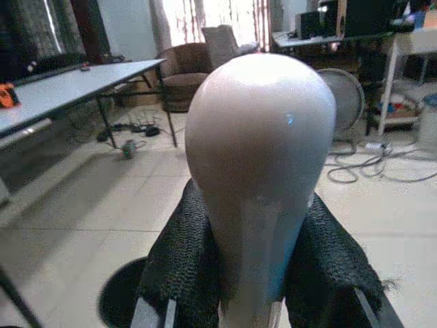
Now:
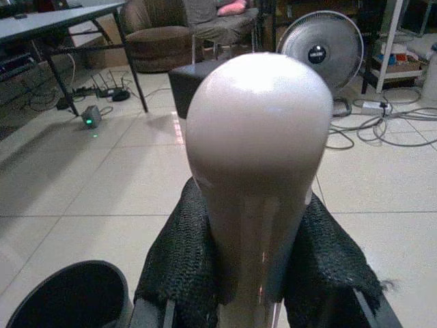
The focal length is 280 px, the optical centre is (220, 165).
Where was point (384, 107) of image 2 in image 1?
[384, 148]
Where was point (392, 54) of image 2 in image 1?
[390, 103]
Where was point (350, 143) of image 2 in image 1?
[354, 178]
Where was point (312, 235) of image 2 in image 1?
on the gripper
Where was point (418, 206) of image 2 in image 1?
[411, 231]
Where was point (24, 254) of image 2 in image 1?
[80, 259]
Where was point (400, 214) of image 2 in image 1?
[395, 237]
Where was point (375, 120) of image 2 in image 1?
[377, 159]
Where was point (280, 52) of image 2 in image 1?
hidden
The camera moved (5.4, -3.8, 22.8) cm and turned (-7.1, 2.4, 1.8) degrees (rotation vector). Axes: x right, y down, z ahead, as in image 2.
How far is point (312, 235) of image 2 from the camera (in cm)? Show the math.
Same point in image 1: it moves with the camera, so can't triangulate
Estimated depth ≈ 6.3 cm
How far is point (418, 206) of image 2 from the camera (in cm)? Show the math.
Same point in image 1: (411, 231)
Lens distortion: small
With the camera's turn undone = (411, 231) rotated by (7.1, -2.4, -1.8) degrees = (392, 188)
Disparity in x = 392 − 418 = -26 px
Pixels from centre = 392 − 220 = 172 px
Depth = (focal length × move right − pixels from centre × move ahead) ÷ disparity = (280 × 5.4 − 172 × 22.8) ÷ (-26) = (1512 − 3921.6) ÷ (-26) = -2409.6 ÷ (-26) = 92.7 cm
